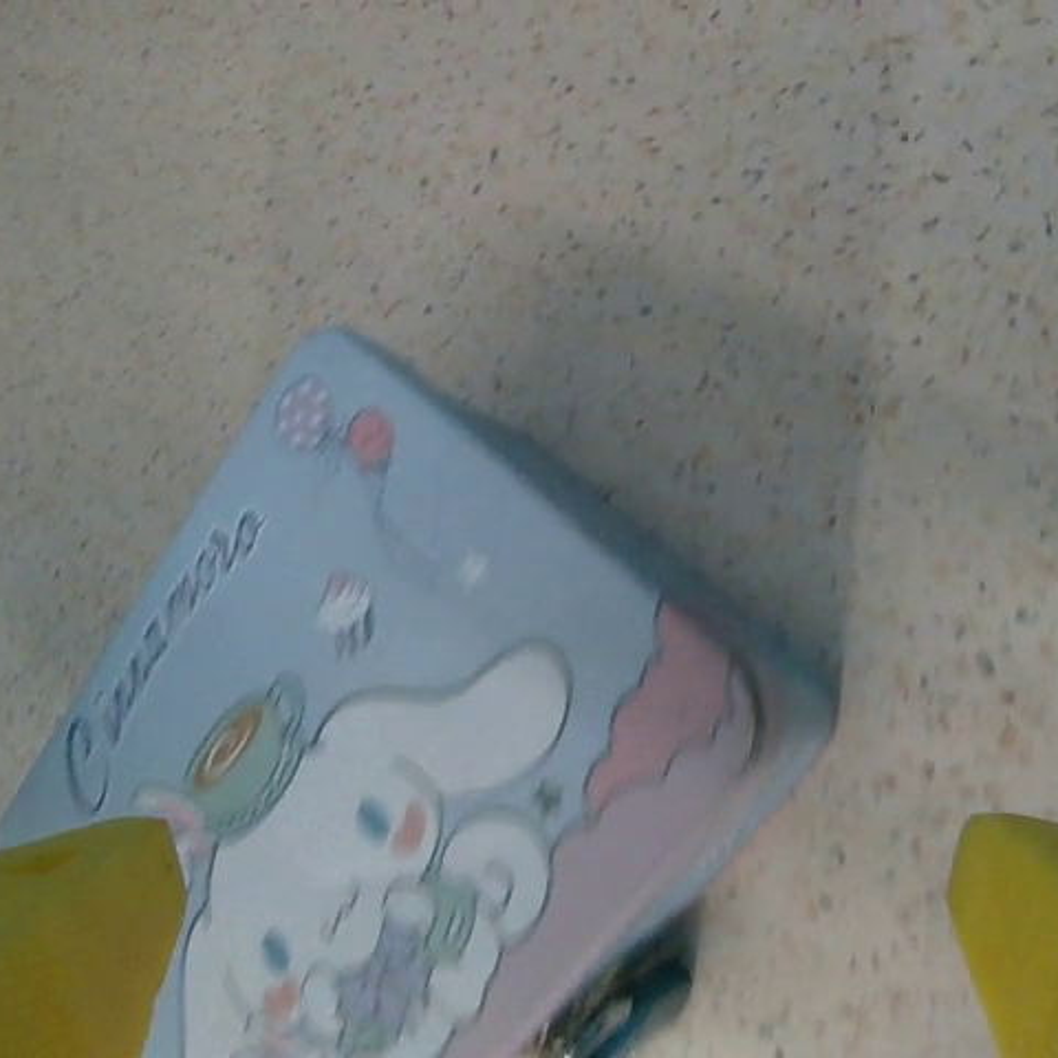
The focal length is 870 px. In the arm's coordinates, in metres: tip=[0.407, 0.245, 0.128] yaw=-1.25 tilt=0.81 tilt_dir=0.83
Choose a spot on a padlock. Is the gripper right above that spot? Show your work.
Padlock: at (624, 1019)
Where the gripper would land: (690, 823)
Gap right in the picture ≈ -0.034 m
Gap up in the picture ≈ -0.045 m
Picture right, in the arm's axes = (cos(yaw), sin(yaw)) = (cos(-1.25), sin(-1.25)) = (0.315, -0.949)
Picture up, in the arm's axes = (-sin(yaw), cos(yaw)) = (0.949, 0.315)
Move = gap right · picture right + gap up · picture up = -0.034 · (0.315, -0.949) + (-0.045) · (0.949, 0.315) = (-0.053, 0.018) m
Target = tip + move = (0.407, 0.245) + (-0.053, 0.018) = (0.354, 0.263) m
Length of the move = √((-0.053)² + 0.018²) = 0.056 m
Lined up (within 0.02 m)? 0.056 ≥ 0.02, so no
